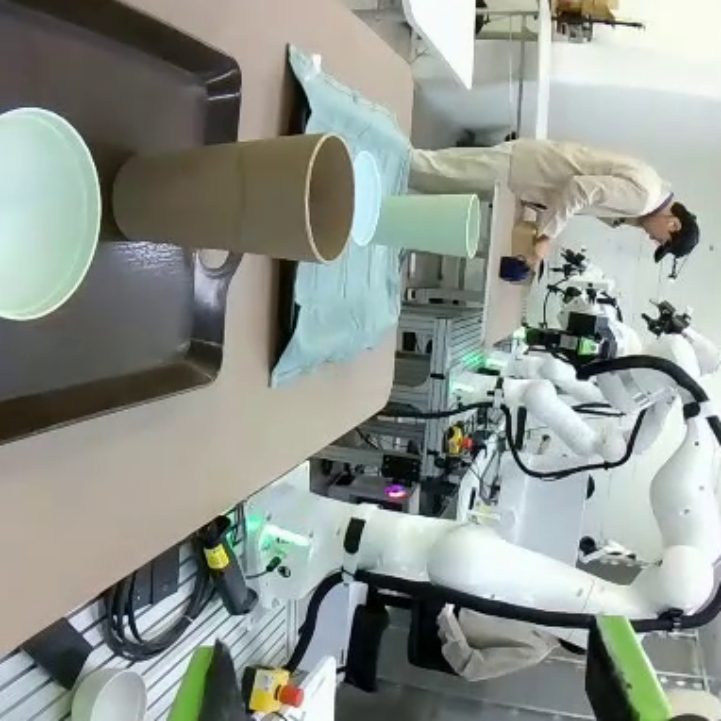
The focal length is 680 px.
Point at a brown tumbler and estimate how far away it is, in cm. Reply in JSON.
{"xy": [274, 199], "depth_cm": 41.9}
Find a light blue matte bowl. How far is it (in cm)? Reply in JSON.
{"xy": [14, 217], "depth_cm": 37.2}
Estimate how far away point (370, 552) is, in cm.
106.8
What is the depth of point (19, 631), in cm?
47.2
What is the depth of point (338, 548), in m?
1.081
